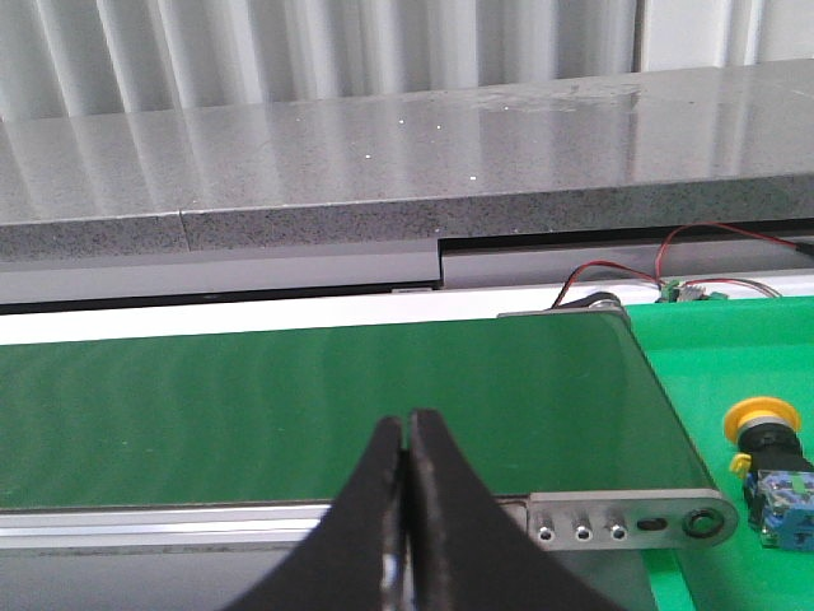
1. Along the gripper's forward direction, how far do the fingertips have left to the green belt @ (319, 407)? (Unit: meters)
0.188
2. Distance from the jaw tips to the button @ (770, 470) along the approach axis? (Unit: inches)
6.6
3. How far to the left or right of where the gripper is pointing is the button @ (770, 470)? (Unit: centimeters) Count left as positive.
-17.9
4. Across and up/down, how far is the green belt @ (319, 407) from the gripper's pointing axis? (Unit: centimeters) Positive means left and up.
(4.8, -10.2)
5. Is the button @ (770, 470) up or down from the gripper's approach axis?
down
